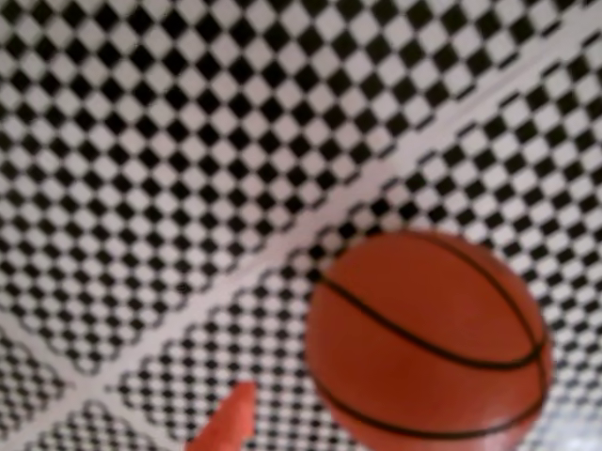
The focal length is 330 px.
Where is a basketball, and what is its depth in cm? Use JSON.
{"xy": [429, 343], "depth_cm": 6.1}
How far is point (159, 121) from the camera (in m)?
0.096
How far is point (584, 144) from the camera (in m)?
0.096
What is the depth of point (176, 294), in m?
0.119
